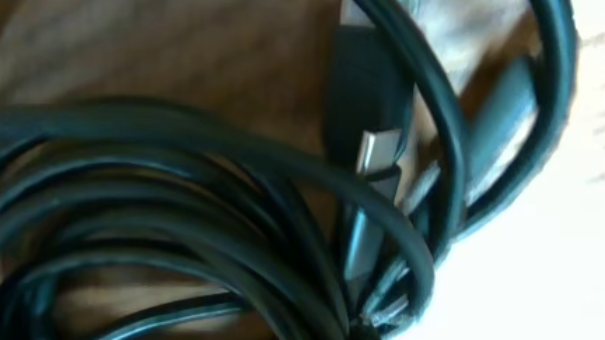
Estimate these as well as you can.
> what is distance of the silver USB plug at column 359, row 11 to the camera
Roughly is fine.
0.08m
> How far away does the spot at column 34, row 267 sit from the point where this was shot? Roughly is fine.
0.10m
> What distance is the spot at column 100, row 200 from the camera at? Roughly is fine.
0.08m
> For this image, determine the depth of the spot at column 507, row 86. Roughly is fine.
0.08m
